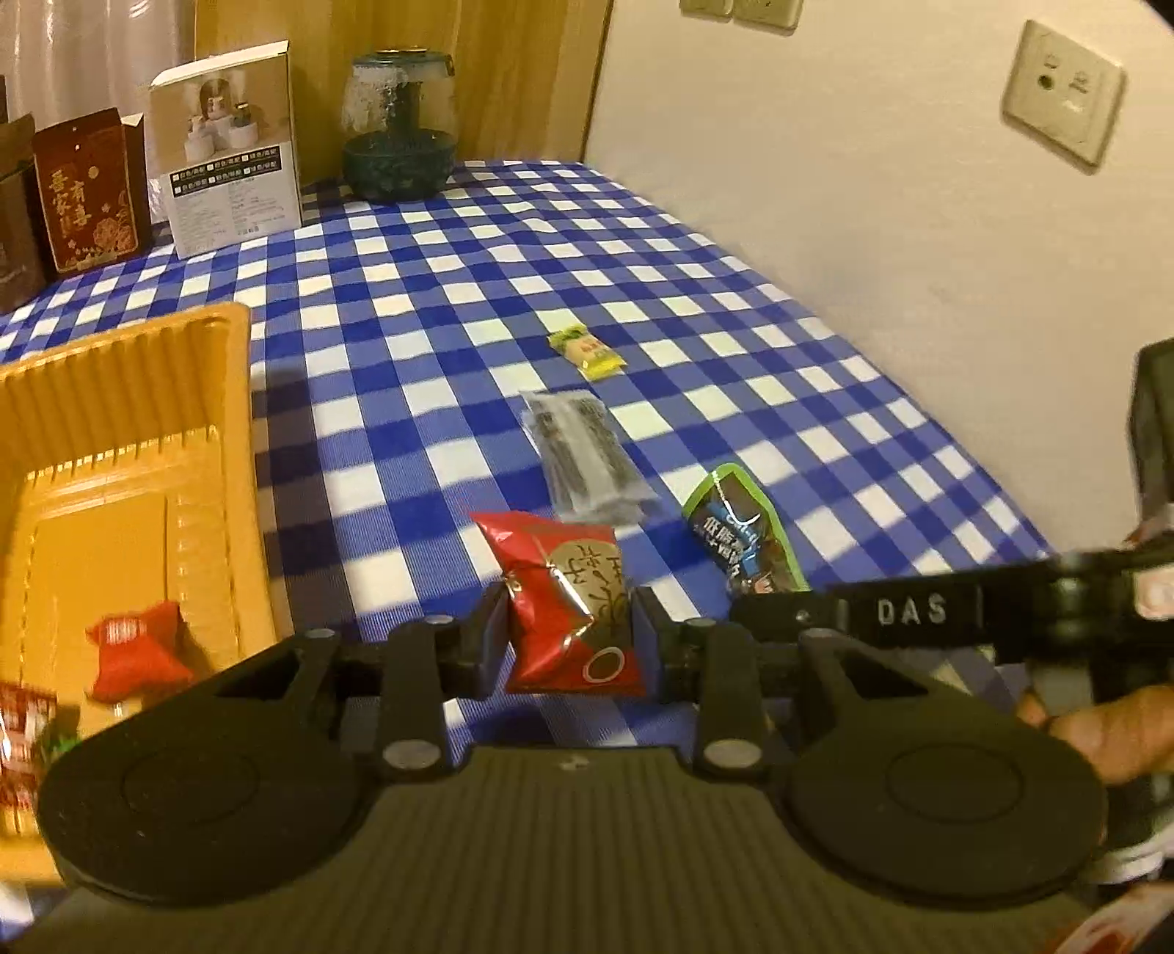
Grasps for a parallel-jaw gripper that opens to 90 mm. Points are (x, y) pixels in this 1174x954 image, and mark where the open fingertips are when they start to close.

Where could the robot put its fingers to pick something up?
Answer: [[556, 321], [614, 382]]

